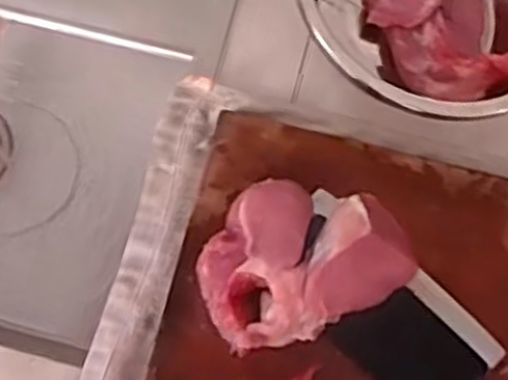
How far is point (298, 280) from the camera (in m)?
0.576
